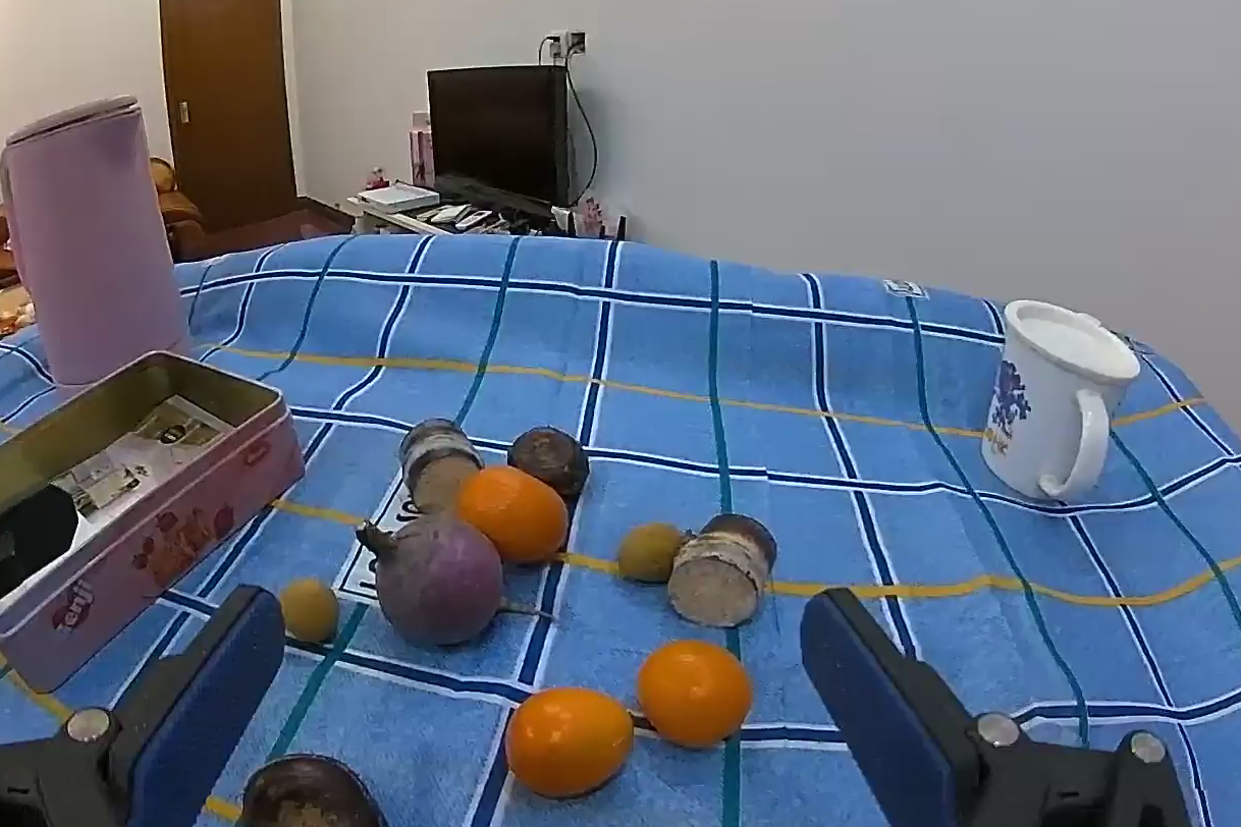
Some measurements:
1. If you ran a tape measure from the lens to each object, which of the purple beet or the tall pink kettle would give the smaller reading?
the purple beet
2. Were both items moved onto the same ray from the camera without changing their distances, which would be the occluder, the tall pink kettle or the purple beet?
the purple beet
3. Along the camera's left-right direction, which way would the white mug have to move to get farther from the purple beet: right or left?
right
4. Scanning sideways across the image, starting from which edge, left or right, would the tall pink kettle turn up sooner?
left
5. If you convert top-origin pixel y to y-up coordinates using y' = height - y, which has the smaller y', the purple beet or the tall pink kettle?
the purple beet
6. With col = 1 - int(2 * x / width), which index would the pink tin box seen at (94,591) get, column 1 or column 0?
column 1
